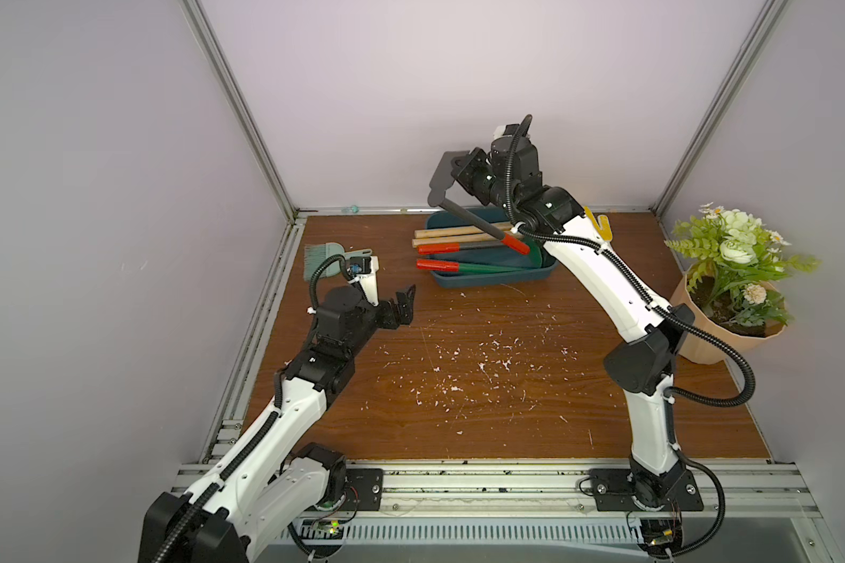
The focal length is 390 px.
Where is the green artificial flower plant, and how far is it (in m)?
(735, 264), 0.733 m
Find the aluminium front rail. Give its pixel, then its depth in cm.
(455, 499), 74.3 cm
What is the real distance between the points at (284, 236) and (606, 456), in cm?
107.5
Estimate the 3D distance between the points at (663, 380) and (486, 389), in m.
0.411
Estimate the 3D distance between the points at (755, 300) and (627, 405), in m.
0.429
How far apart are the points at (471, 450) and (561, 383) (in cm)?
25.1
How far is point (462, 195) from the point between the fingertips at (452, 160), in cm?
8.5
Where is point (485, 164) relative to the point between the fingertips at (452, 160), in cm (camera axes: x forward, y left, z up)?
-8.6, -5.7, -2.5
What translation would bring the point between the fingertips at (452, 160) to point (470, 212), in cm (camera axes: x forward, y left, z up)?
7.0, -3.8, -9.6
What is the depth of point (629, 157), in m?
1.103
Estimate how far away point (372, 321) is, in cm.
68.6
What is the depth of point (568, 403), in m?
0.855
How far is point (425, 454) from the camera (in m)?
0.799
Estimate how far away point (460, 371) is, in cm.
89.9
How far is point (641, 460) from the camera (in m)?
0.645
